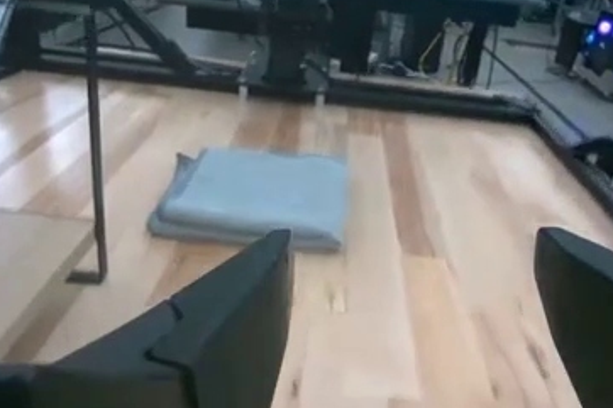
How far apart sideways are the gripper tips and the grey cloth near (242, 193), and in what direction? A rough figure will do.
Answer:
left: 11 centimeters
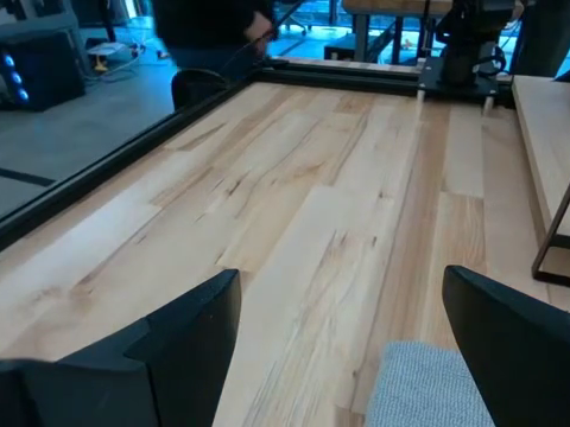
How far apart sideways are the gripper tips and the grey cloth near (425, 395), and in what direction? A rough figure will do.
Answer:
right: 5 centimeters
